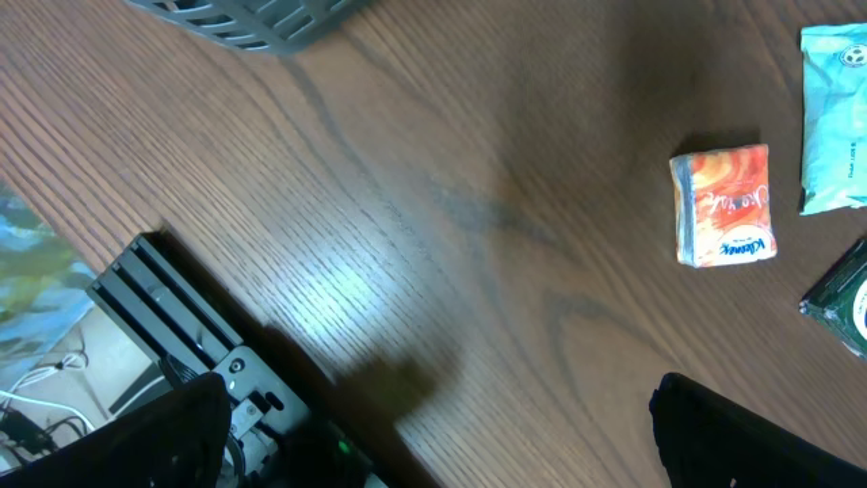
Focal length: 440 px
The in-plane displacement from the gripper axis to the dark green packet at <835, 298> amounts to 0.26 m to the right and 0.09 m down.
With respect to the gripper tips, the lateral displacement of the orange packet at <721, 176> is 0.18 m to the right.
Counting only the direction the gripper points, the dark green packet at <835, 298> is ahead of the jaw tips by 0.17 m.
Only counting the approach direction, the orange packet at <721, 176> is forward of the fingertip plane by 0.19 m.
